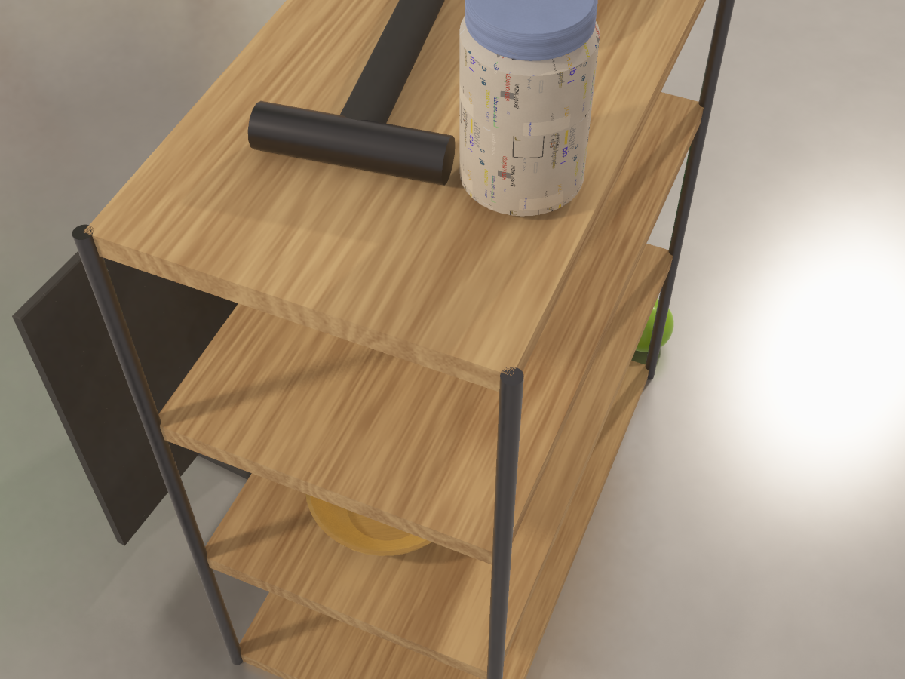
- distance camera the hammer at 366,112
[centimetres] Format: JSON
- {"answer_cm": 62.9}
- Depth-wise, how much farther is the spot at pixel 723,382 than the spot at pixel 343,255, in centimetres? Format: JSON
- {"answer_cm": 62.2}
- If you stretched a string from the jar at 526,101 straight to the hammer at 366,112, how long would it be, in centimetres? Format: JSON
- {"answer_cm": 11.7}
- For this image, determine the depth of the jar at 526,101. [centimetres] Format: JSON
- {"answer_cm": 54.5}
